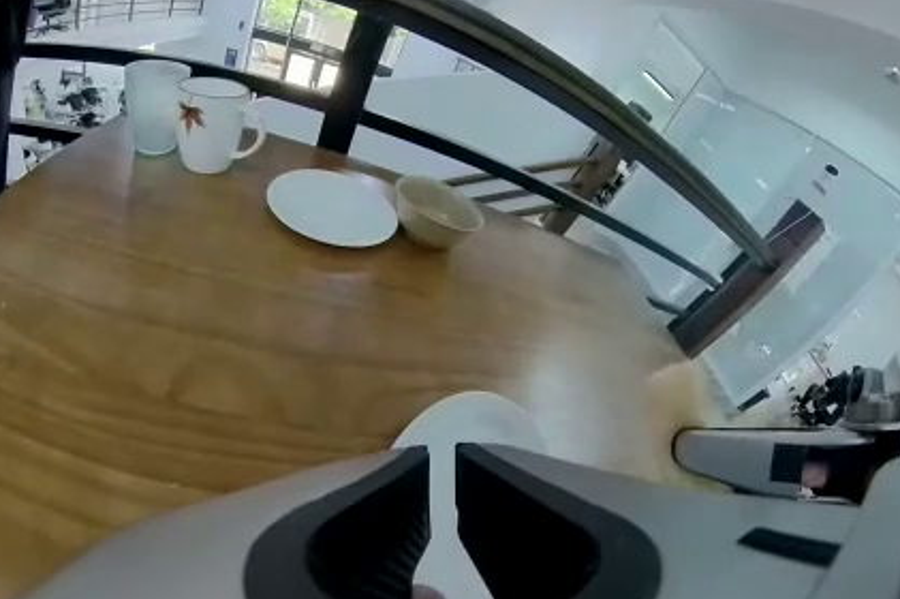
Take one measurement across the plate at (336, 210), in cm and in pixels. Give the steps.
Physical size ~ 14.5 cm
Edges: (269, 192), (395, 224)
Apparent size = sqrt((395 - 269)**2 + (224 - 192)**2) = 130 px
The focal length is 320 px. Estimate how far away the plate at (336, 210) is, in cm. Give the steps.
Depth = focal length * physical size / apparent size = 320 * 14.5 / 130 = 35.7 cm
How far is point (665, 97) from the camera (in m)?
2.666
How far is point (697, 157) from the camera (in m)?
2.806
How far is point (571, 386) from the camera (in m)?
0.324
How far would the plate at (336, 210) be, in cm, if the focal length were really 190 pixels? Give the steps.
Depth = focal length * physical size / apparent size = 190 * 14.5 / 130 = 21.2 cm
